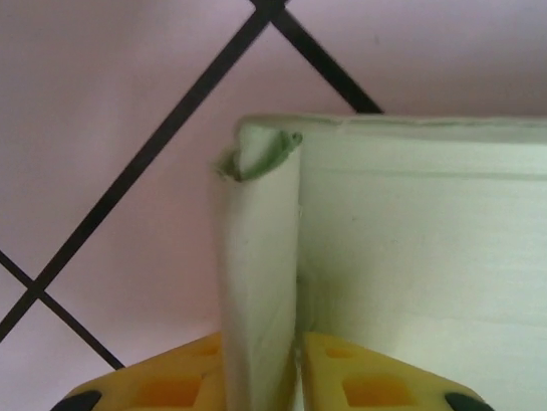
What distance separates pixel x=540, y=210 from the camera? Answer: Around 79 millimeters
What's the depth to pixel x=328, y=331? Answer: Around 95 millimeters
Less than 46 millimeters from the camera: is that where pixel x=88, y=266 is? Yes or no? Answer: No
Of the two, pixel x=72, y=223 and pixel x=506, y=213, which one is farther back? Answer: Pixel x=72, y=223
